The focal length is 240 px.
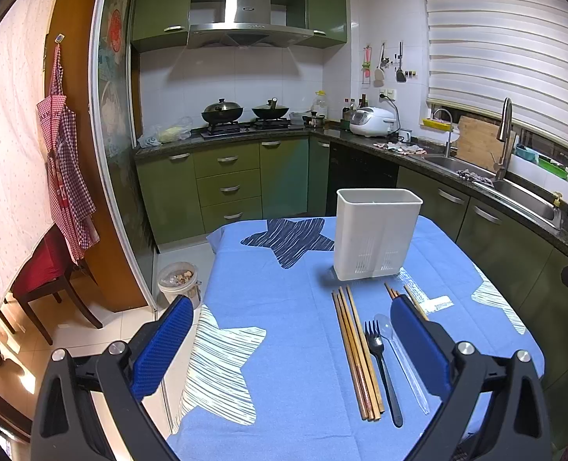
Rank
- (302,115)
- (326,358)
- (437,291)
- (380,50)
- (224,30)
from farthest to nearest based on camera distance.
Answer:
(302,115)
(380,50)
(224,30)
(437,291)
(326,358)

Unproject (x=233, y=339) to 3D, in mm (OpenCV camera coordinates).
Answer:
(-75, 162, 325)

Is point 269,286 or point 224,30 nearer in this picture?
point 269,286

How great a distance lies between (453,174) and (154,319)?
1685 mm

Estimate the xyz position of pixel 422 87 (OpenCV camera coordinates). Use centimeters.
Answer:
(95.4, -100.3, 125.1)

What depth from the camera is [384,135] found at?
148.2 centimetres

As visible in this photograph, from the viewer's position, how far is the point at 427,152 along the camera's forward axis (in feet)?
3.818

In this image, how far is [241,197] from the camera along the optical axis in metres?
1.784

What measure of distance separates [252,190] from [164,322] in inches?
68.82

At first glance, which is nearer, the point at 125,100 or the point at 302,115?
the point at 125,100

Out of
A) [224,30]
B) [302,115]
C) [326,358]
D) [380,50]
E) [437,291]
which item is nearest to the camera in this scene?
[326,358]

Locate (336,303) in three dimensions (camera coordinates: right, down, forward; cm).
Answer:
(8.7, 12.2, 38.4)

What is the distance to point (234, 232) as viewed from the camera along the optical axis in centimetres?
59.2

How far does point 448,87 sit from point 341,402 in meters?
1.795

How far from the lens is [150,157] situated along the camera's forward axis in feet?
4.446

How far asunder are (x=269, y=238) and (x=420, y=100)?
1543 mm

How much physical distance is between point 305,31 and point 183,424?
2126 millimetres

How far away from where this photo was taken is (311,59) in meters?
1.935

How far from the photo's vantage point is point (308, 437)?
19.6cm

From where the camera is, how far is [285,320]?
0.358 metres

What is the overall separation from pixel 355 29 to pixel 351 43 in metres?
0.165

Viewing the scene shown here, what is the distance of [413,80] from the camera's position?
1.289m

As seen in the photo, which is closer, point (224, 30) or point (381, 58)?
point (224, 30)
